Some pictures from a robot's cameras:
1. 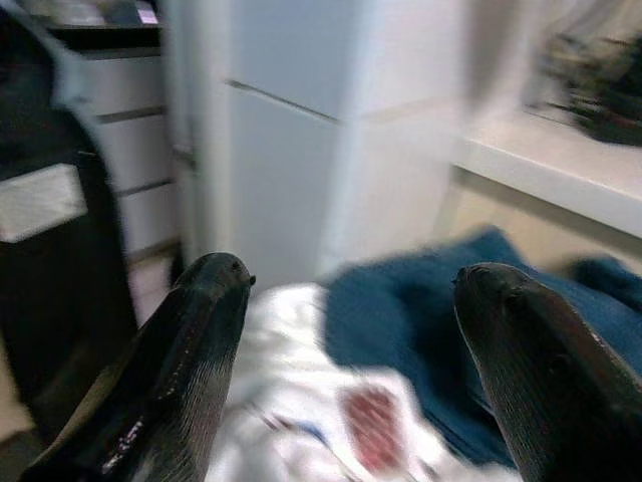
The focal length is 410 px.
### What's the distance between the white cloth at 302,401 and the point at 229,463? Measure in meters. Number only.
0.041

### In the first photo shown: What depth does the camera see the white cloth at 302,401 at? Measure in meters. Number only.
0.192

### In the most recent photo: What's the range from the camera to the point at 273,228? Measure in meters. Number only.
0.326

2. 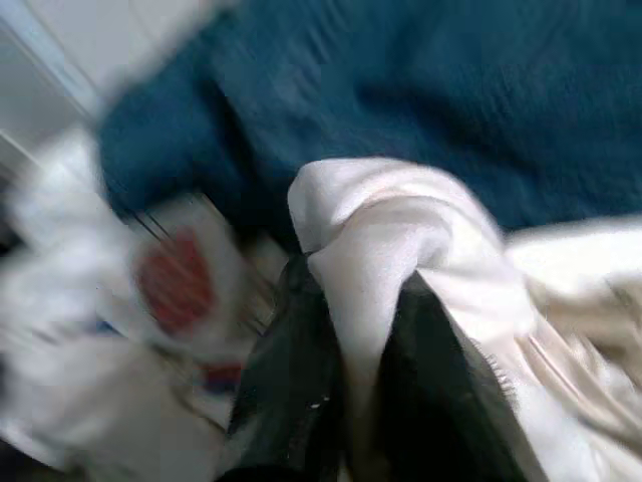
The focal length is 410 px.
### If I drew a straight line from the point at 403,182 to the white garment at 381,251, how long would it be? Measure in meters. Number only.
0.034

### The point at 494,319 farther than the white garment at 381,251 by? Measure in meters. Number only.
0.037

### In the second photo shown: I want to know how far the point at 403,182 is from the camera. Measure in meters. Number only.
0.094

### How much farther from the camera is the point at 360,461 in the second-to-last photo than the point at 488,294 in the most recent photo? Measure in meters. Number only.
0.078

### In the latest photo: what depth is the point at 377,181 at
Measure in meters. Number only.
0.090

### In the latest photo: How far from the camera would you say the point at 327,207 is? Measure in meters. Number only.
0.088

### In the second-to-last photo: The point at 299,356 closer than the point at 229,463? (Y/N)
N

